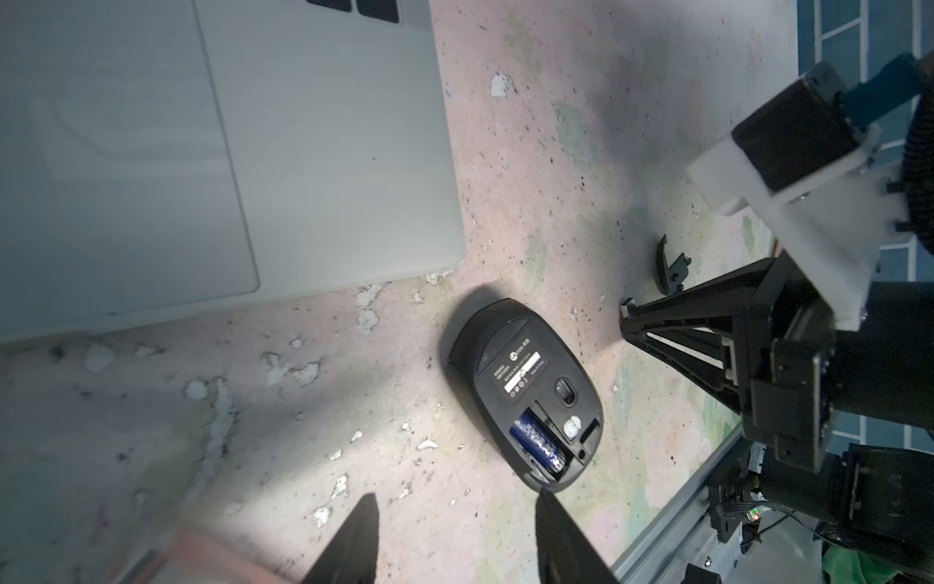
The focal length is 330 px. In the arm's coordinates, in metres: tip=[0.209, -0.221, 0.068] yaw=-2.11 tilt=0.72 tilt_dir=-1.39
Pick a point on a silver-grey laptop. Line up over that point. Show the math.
Silver-grey laptop: pixel (225, 147)
Spot straight below the gripper: (386, 436)
Gap right in the picture ~ -0.055 m
Gap up in the picture ~ 0.099 m
Picture right, in the arm's axes = (cos(yaw), sin(yaw)) = (cos(-2.11), sin(-2.11)) = (-0.513, -0.858)
Picture up, in the arm's axes = (-sin(yaw), cos(yaw)) = (0.858, -0.513)
Move = gap right * picture right + gap up * picture up = -0.055 * (-0.513, -0.858) + 0.099 * (0.858, -0.513) = (0.113, -0.004) m
Goal = tip + move = (0.209, -0.221) + (0.113, -0.004) = (0.322, -0.225) m
Distance to move = sqrt(0.113**2 + (-0.004)**2) = 0.113 m
Lined up already (within 0.02 m)? 0.113 >= 0.02, so no
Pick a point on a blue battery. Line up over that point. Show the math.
Blue battery: pixel (527, 430)
Spot straight below the gripper: (386, 436)
Gap right in the picture ~ 0.057 m
Gap up in the picture ~ -0.001 m
Picture right, in the arm's axes = (cos(yaw), sin(yaw)) = (cos(-2.11), sin(-2.11)) = (-0.513, -0.858)
Picture up, in the arm's axes = (-sin(yaw), cos(yaw)) = (0.858, -0.513)
Move = gap right * picture right + gap up * picture up = 0.057 * (-0.513, -0.858) + (-0.001) * (0.858, -0.513) = (-0.030, -0.048) m
Goal = tip + move = (0.209, -0.221) + (-0.030, -0.048) = (0.179, -0.269) m
Distance to move = sqrt((-0.030)**2 + (-0.048)**2) = 0.057 m
Lined up already (within 0.02 m)? 0.057 >= 0.02, so no
